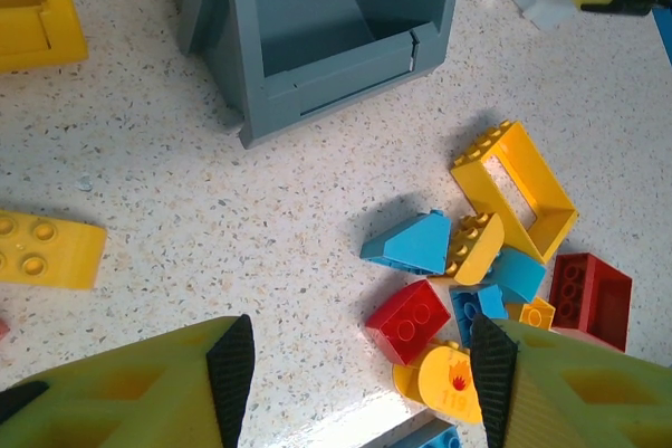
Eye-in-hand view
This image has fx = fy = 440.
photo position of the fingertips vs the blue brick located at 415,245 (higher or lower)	Lower
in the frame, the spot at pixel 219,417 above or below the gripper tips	Below
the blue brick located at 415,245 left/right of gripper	Right
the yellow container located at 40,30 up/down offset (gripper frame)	4.4 cm up
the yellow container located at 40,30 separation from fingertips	21.3 cm
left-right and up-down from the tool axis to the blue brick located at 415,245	3.4 cm right, 9.2 cm down
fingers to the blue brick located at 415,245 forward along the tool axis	16.5 cm
